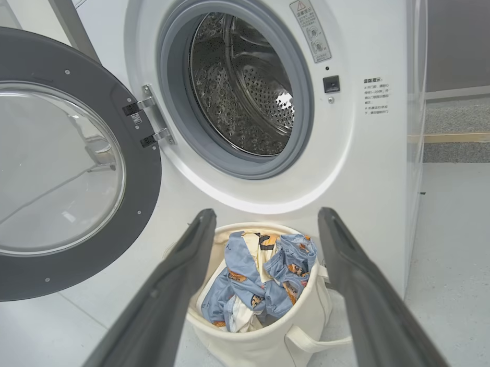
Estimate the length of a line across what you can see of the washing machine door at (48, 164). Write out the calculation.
Actual size ≈ 46.8 cm
Edges: (48, 38), (48, 294)
Size in pixels = 294 − 38 = 256 px
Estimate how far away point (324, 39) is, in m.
0.345
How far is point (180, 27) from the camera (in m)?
0.442
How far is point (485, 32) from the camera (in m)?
0.941
